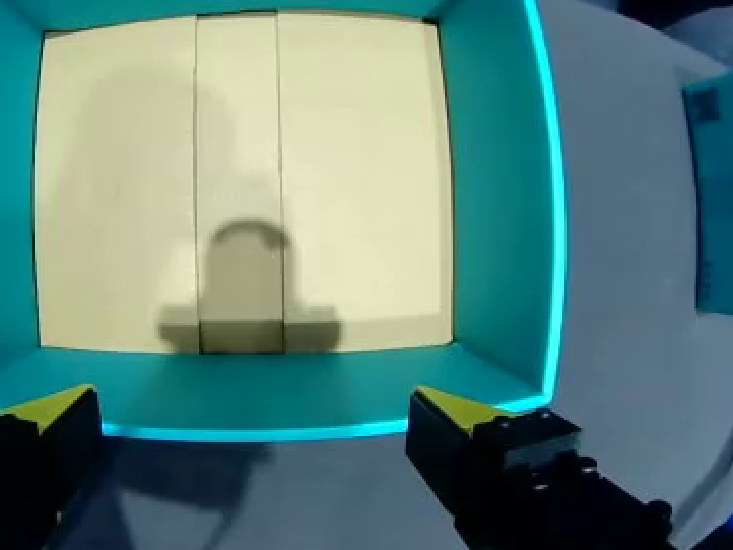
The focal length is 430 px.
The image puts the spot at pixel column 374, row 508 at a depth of three hundred seventy-four millimetres.
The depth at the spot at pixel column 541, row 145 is two hundred thirty-four millimetres.
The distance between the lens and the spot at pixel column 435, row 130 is three hundred forty-eight millimetres.
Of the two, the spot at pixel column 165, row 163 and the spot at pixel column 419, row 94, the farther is the spot at pixel column 419, row 94.
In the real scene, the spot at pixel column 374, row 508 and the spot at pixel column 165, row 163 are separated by three hundred sixty-three millimetres, point to point.
